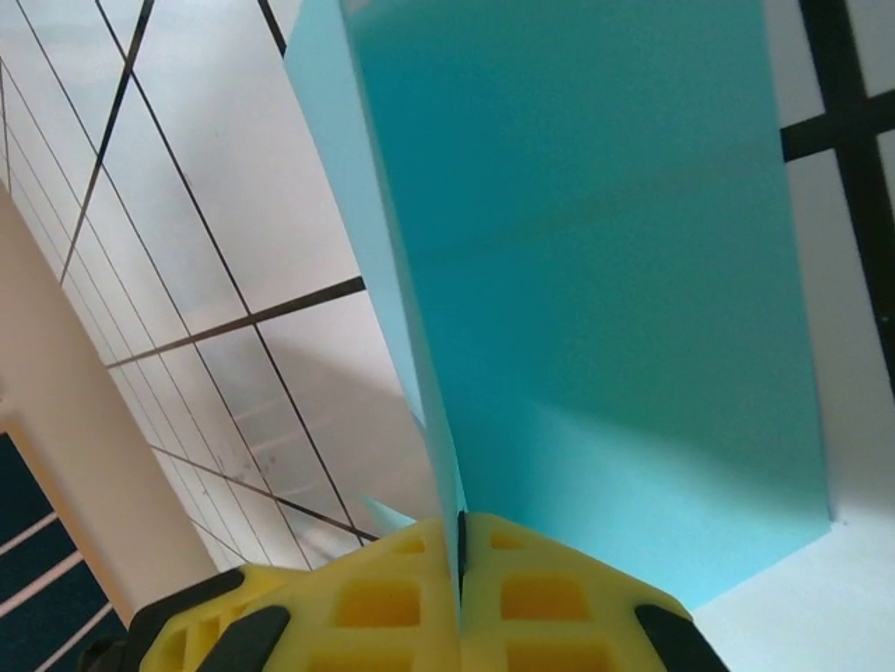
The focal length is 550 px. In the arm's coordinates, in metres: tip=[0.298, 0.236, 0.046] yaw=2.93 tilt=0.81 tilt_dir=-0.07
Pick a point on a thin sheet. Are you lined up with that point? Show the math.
Thin sheet: pixel (600, 279)
Spot straight below the gripper: (574, 449)
Error right in the picture ≈ 0.001 m
Error up in the picture ≈ 0.038 m
Picture right, in the arm's axes = (cos(yaw), sin(yaw)) = (cos(2.93), sin(2.93)) = (-0.978, 0.210)
Picture up, in the arm's axes = (-sin(yaw), cos(yaw)) = (-0.210, -0.978)
Move = error right × picture right + error up × picture up = 0.001 × (-0.978, 0.210) + 0.038 × (-0.210, -0.978) = (-0.009, -0.037) m
New position = tip + move = (0.298, 0.236) + (-0.009, -0.037) = (0.289, 0.199) m
Length of the move = √((-0.009)² + (-0.037)²) = 0.038 m
Lined up (within 0.02 m)? 0.038 ≥ 0.02, so no
